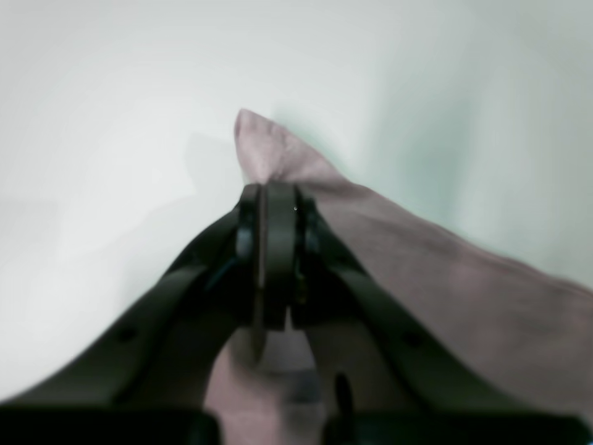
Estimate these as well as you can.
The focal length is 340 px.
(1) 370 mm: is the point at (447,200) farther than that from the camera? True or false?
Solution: False.
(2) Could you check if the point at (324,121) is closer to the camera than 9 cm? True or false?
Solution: False.
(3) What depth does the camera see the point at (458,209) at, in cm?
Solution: 18.5 cm.
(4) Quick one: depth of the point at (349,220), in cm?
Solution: 15.9 cm.
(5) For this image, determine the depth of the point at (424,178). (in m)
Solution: 0.181 m.
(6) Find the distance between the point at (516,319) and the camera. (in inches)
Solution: 7.1 in.
